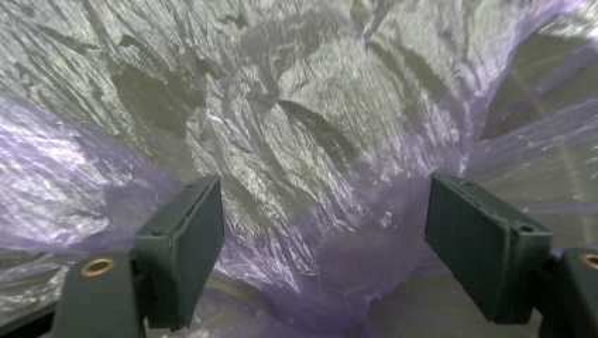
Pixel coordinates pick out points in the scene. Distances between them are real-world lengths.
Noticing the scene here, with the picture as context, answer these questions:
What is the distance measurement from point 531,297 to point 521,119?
9.2 cm

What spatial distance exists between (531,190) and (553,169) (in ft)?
0.037

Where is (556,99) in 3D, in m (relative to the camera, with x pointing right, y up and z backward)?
(0.100, 0.027, -0.118)

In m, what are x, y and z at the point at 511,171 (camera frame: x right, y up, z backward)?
(0.089, -0.001, -0.127)

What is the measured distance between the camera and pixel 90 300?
0.051m

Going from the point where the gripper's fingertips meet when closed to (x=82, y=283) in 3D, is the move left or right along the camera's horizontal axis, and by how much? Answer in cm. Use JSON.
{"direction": "left", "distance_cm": 4.8}

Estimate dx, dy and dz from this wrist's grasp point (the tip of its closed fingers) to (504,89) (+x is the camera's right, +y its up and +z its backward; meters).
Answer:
(0.082, 0.042, -0.022)

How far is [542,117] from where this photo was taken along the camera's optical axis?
12.3cm

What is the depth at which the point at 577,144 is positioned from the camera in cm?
11.3

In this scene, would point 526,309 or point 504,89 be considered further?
point 504,89

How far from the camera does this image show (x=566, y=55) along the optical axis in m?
0.114

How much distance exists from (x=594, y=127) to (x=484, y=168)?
38mm

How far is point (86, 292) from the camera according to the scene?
5.3 centimetres

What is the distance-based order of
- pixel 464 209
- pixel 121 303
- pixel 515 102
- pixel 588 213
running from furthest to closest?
pixel 515 102
pixel 588 213
pixel 464 209
pixel 121 303

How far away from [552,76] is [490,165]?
0.040 meters

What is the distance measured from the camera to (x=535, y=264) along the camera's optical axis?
63 millimetres

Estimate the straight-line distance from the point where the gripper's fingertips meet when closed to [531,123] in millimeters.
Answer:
92

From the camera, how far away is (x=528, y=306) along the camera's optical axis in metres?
0.066

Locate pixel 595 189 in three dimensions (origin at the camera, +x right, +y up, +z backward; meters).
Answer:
(0.104, -0.007, -0.107)

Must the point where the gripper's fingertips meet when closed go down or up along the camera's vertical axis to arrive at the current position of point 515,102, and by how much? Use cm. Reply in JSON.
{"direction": "up", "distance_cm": 3.5}

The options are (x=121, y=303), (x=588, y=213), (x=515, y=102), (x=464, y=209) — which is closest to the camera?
(x=121, y=303)

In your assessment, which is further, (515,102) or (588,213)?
(515,102)

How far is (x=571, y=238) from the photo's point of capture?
10.8 cm

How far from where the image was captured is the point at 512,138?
0.425 ft

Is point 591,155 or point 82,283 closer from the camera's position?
point 82,283
